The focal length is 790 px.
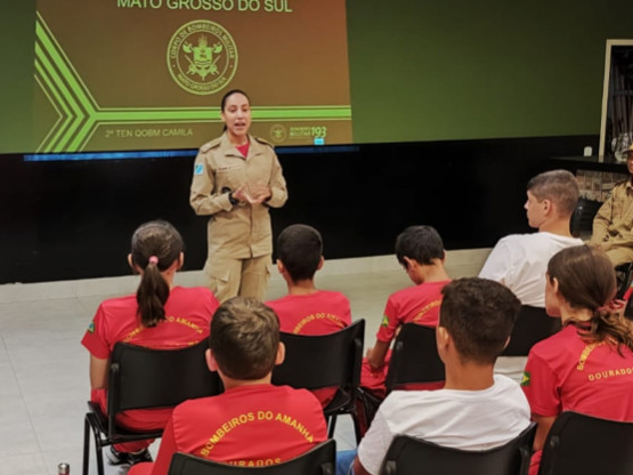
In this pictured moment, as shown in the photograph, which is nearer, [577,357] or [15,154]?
[577,357]

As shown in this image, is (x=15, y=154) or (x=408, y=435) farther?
(x=15, y=154)

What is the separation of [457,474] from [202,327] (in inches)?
44.3

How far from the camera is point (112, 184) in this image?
22.0 feet

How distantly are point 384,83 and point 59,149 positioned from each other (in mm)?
3164

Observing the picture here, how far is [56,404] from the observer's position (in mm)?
4159

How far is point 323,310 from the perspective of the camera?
299 centimetres

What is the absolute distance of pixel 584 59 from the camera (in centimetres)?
862

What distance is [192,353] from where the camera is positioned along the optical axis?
2.66 metres

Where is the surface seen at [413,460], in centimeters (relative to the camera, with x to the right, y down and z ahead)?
(24, 56, 201)

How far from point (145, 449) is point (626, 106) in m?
7.36

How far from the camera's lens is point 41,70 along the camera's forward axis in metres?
6.34

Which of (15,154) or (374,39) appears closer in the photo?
(15,154)

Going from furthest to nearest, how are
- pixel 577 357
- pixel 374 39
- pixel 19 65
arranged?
pixel 374 39, pixel 19 65, pixel 577 357

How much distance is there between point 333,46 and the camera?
7450 mm

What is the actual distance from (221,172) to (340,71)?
3.04 metres

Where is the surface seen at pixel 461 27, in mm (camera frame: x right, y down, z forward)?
(1396, -2053, 8032)

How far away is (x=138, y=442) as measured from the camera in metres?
2.79

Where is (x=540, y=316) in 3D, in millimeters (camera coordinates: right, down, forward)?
(994, 358, 3717)

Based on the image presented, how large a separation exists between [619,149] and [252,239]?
5.18m

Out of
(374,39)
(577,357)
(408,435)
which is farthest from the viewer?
(374,39)

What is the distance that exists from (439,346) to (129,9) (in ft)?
17.4

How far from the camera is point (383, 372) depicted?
3279mm
